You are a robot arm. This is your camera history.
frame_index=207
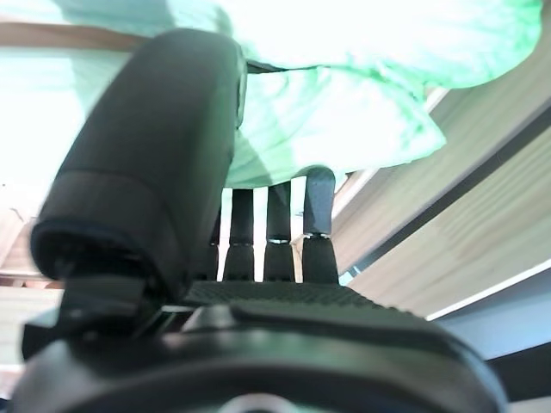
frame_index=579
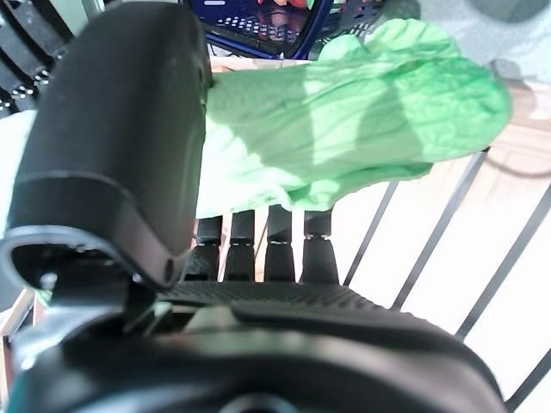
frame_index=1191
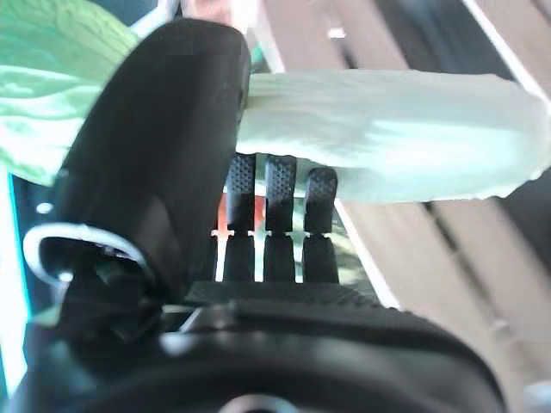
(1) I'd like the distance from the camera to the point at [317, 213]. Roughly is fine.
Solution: 13 cm
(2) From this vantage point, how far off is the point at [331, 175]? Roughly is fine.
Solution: 13 cm
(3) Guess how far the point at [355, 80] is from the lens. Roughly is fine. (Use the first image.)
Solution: 13 cm
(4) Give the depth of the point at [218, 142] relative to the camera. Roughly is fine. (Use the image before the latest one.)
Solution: 11 cm
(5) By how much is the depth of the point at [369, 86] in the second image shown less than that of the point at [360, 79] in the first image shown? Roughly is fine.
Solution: 3 cm
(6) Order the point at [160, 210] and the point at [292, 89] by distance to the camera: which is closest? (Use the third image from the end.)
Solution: the point at [160, 210]
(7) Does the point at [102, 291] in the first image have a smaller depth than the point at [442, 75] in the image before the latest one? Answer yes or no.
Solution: yes
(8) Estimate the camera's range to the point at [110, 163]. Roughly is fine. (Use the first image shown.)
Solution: 5 cm
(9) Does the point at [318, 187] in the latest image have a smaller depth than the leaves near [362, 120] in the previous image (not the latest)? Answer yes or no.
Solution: no
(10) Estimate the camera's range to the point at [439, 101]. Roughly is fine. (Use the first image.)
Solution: 19 cm
